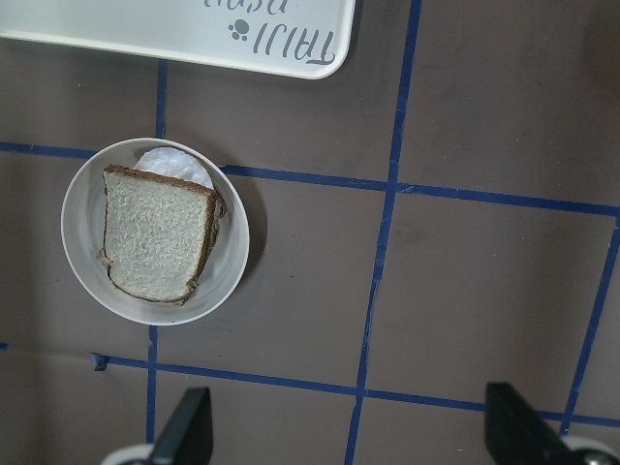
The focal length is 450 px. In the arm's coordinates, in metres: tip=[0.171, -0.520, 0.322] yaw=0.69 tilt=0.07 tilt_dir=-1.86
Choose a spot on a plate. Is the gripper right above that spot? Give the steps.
Plate: pixel (82, 220)
Going straight down, the gripper lands at: (340, 240)
Offset right in the image ≈ -0.278 m
Offset up in the image ≈ 0.028 m
Image right, in the arm's axes = (cos(yaw), sin(yaw)) = (cos(0.69), sin(0.69)) = (0.771, 0.637)
Image up, in the arm's axes = (-sin(yaw), cos(yaw)) = (-0.637, 0.771)
Move = offset right × image right + offset up × image up = -0.278 × (0.771, 0.637) + 0.028 × (-0.637, 0.771) = (-0.232, -0.155) m
New position = tip + move = (0.171, -0.520) + (-0.232, -0.155) = (-0.061, -0.675) m
Length of the move = √((-0.232)² + (-0.155)²) = 0.279 m
Lined up (within 0.02 m)? 0.279 ≥ 0.02, so no
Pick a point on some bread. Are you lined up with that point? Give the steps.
Bread: pixel (160, 234)
Going straight down, the gripper lands at: (340, 240)
Offset right in the image ≈ -0.184 m
Offset up in the image ≈ 0.014 m
Image right, in the arm's axes = (cos(yaw), sin(yaw)) = (cos(0.69), sin(0.69)) = (0.771, 0.637)
Image up, in the arm's axes = (-sin(yaw), cos(yaw)) = (-0.637, 0.771)
Move = offset right × image right + offset up × image up = -0.184 × (0.771, 0.637) + 0.014 × (-0.637, 0.771) = (-0.151, -0.106) m
New position = tip + move = (0.171, -0.520) + (-0.151, -0.106) = (0.020, -0.626) m
Length of the move = √((-0.151)² + (-0.106)²) = 0.184 m
Lined up (within 0.02 m)? 0.184 ≥ 0.02, so no
